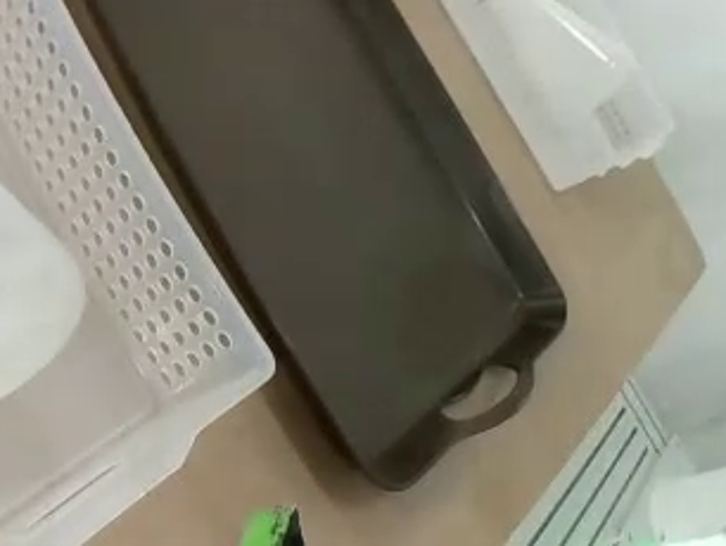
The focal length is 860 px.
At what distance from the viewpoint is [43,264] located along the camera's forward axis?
12.02 inches

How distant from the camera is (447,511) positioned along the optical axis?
0.518 metres

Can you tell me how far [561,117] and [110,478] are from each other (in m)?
0.570

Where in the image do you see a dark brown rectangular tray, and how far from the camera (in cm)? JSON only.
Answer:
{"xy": [309, 162], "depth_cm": 55.9}

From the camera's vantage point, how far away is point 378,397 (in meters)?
0.516

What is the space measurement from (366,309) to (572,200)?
359 mm

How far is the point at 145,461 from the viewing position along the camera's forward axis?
31.5 centimetres

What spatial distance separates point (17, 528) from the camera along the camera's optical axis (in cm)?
31.9

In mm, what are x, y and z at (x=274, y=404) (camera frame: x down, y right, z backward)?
(71, -49, -463)

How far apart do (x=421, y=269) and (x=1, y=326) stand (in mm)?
354

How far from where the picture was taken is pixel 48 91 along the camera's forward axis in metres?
0.376

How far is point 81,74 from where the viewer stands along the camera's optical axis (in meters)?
0.361

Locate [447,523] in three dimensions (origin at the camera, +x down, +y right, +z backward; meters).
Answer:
(0.154, 0.049, -0.513)

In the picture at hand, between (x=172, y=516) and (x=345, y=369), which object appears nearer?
(x=172, y=516)

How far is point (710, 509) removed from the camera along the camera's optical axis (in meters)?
0.892

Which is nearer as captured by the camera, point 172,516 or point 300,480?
point 172,516

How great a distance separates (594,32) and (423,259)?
0.411 m

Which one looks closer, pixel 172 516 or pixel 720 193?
pixel 172 516
